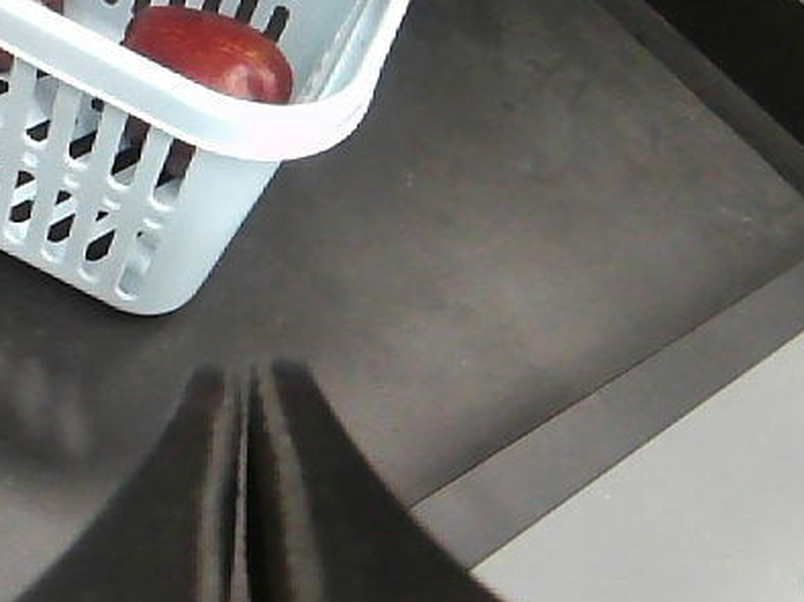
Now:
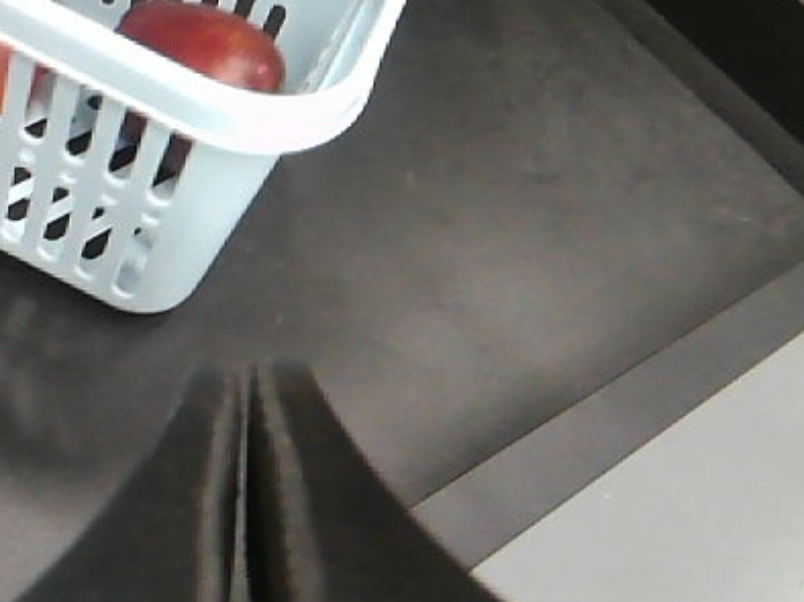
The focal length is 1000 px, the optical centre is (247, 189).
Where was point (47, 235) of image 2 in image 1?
[51, 237]
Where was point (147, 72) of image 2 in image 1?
[149, 81]
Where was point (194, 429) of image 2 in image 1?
on the gripper
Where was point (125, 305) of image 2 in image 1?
[127, 306]
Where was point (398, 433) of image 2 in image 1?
[399, 434]
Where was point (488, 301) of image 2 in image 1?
[489, 301]
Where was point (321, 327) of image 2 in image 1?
[322, 328]
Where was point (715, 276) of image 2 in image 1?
[715, 276]
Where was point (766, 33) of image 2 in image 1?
[766, 33]
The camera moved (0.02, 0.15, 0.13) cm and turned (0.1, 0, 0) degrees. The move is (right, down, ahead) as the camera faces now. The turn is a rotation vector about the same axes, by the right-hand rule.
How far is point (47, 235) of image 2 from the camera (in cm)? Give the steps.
Same point in image 1: (51, 237)
Lens distortion: small
With the camera's turn undone = (51, 237) rotated by (-0.1, 0, 0) degrees = (51, 239)
Shift in x = 51 - 47 = 4 px, too small to triangulate
Estimated depth ≈ 40.5 cm
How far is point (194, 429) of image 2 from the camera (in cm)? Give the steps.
Same point in image 1: it moves with the camera, so can't triangulate
Estimated depth ≈ 9.6 cm
